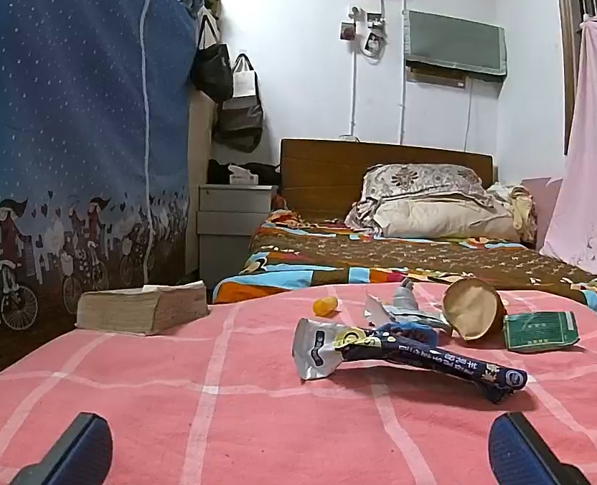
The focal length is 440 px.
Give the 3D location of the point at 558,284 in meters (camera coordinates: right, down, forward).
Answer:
(0.830, 0.112, 1.230)

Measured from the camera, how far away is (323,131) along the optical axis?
112.42 inches

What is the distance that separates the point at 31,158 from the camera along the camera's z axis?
2.569ft

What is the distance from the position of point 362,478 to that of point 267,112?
9.362ft

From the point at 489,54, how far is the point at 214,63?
187.2 cm

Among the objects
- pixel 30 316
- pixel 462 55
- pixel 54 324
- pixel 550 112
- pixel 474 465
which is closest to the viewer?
pixel 474 465

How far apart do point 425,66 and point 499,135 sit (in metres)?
0.695

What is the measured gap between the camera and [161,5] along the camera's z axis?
1.460m

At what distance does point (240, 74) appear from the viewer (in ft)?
9.128

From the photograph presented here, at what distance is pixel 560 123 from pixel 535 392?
7.475ft

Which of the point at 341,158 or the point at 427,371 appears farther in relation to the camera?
the point at 341,158

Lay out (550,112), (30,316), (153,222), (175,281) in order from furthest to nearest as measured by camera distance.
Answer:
1. (550,112)
2. (175,281)
3. (153,222)
4. (30,316)

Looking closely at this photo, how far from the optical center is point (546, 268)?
4.935ft

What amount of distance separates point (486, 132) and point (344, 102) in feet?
3.307

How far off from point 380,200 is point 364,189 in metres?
0.183

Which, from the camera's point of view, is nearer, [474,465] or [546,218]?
[474,465]

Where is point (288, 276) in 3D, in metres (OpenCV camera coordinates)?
(-0.019, 0.068, 0.885)

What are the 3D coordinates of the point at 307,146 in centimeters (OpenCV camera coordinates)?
(5.7, -61.7, 279.4)

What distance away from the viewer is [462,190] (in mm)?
2321

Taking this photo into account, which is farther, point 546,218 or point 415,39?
point 415,39

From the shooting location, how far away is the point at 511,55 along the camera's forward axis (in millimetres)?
2558

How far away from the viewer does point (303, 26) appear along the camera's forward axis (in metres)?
2.769

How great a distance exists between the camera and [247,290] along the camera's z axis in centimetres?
84.3
